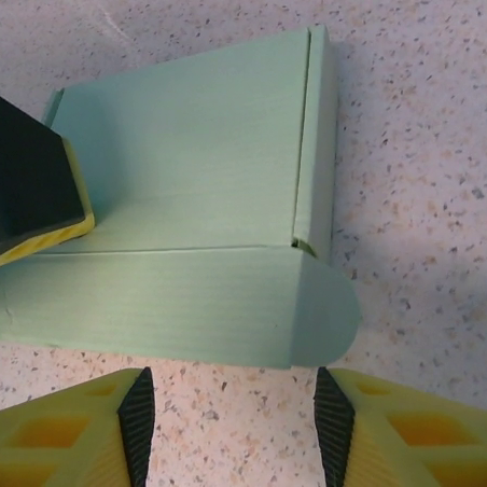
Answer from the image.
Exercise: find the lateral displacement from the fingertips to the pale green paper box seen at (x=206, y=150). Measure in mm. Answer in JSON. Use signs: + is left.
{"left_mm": 11}
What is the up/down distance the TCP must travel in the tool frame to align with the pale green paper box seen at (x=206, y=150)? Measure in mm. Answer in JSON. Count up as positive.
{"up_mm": 26}
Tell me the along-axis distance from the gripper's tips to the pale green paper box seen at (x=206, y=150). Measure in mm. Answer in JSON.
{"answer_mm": 101}
